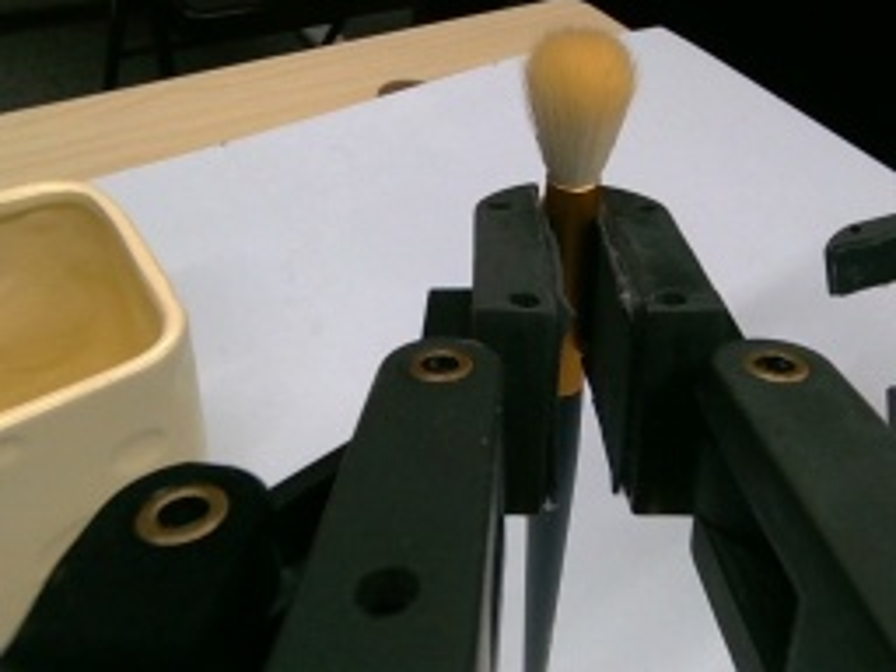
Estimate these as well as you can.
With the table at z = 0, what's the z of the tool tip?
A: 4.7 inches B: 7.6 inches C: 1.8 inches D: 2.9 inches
B: 7.6 inches
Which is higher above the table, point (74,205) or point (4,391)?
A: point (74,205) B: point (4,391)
A: point (74,205)
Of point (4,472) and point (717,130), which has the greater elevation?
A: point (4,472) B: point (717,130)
A: point (4,472)
